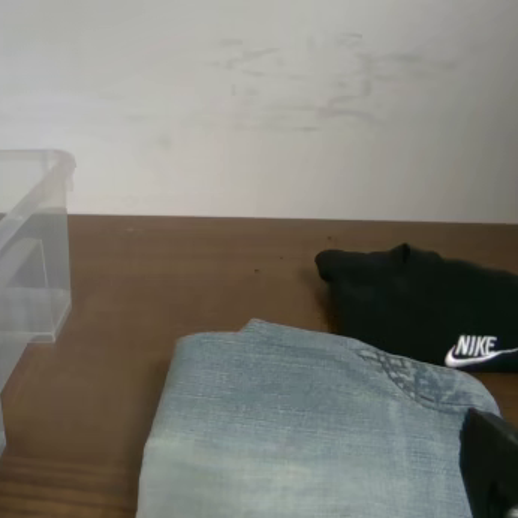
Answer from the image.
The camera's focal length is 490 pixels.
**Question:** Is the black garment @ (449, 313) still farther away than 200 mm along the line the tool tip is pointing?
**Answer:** yes

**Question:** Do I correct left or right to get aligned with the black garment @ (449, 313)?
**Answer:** right

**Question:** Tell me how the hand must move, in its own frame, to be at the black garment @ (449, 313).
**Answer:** right by 204 mm; down by 121 mm; forward by 263 mm

